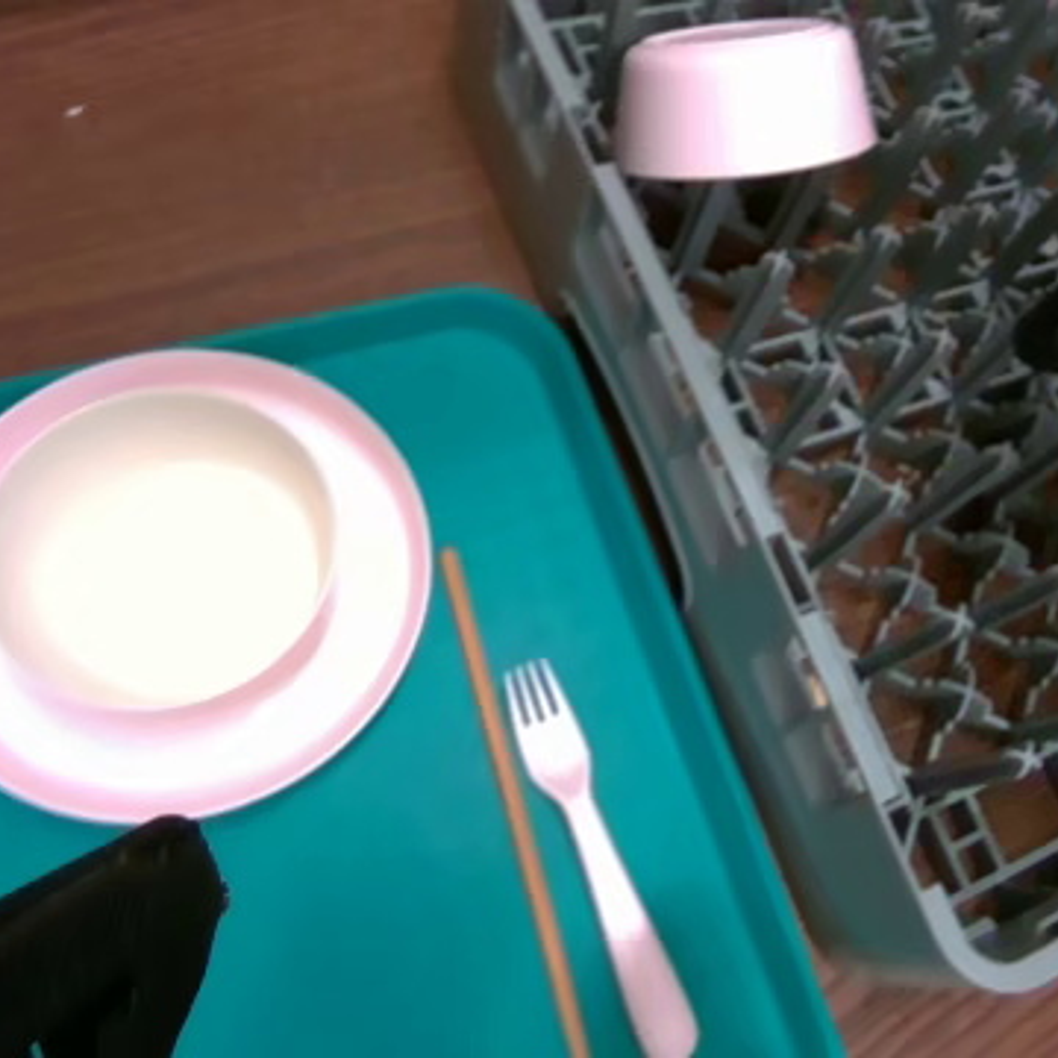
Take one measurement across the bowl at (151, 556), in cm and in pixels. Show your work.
Actual size: about 12.0 cm
Opposite edges: (152, 389), (152, 709)
Apparent size = 709 - 389 = 320 px
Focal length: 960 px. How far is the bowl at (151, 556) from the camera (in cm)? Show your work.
Depth = focal length * actual size / apparent size = 960 * 12.0 / 320 = 36.0 cm
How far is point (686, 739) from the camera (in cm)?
39.5
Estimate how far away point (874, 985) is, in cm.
38.8
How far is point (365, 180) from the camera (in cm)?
45.7
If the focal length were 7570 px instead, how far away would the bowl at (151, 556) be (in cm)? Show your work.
Depth = focal length * actual size / apparent size = 7570 * 12.0 / 320 = 283.9 cm
